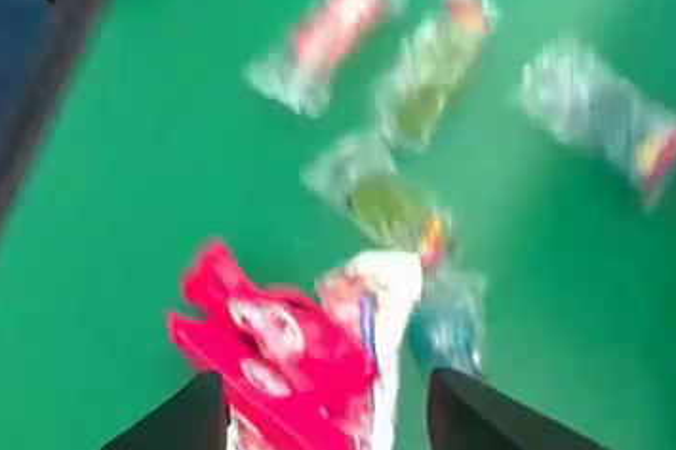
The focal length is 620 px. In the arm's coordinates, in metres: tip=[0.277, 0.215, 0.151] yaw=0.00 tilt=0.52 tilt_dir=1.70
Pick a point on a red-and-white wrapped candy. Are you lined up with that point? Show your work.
Red-and-white wrapped candy: at (307, 401)
Where the gripper would land: (320, 404)
Error right in the image ≈ -0.005 m
Error up in the image ≈ 0.001 m
Image right, in the arm's axes = (cos(yaw), sin(yaw)) = (cos(0.00), sin(0.00)) = (1.000, 0.000)
Image up, in the arm's axes = (-sin(yaw), cos(yaw)) = (0.000, 1.000)
Move = error right × image right + error up × image up = -0.005 × (1.000, 0.000) + 0.001 × (0.000, 1.000) = (-0.005, 0.001) m
Goal = tip + move = (0.277, 0.215) + (-0.005, 0.001) = (0.272, 0.216) m
Length of the move = √((-0.005)² + 0.001²) = 0.005 m
Lined up (within 0.02 m)? 0.005 < 0.02, so yes
